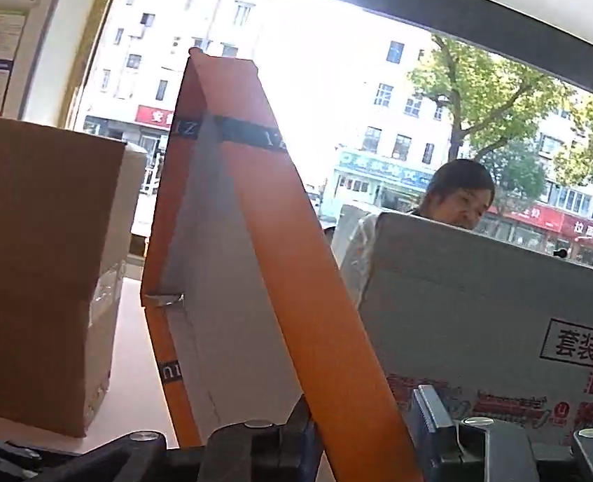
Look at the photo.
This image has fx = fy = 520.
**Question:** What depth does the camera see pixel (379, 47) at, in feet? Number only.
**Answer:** 12.7

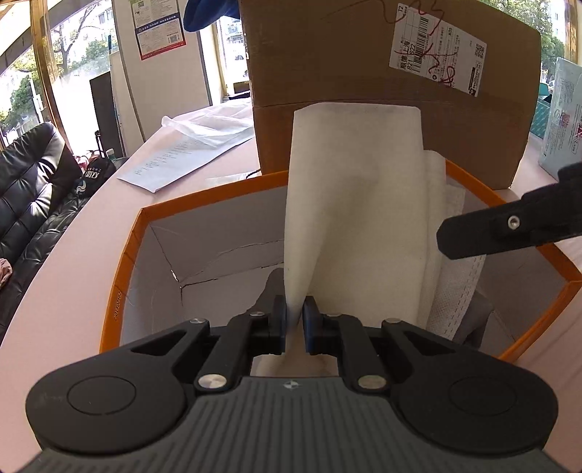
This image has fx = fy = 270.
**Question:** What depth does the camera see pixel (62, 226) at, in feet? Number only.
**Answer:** 3.4

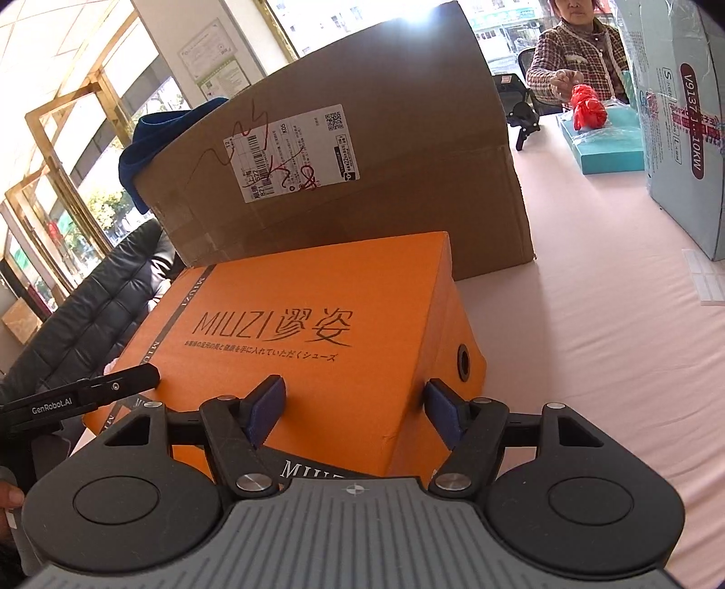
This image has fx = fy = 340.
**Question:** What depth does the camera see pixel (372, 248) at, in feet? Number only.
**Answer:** 0.6

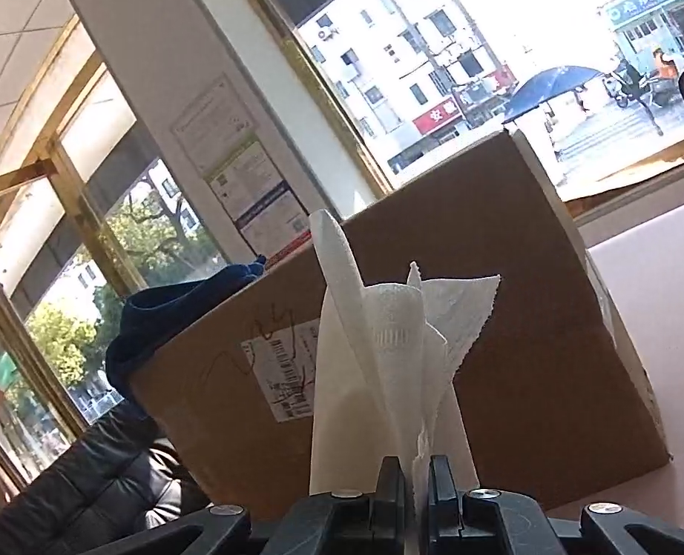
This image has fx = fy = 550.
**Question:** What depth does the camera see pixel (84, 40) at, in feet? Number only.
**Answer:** 7.5

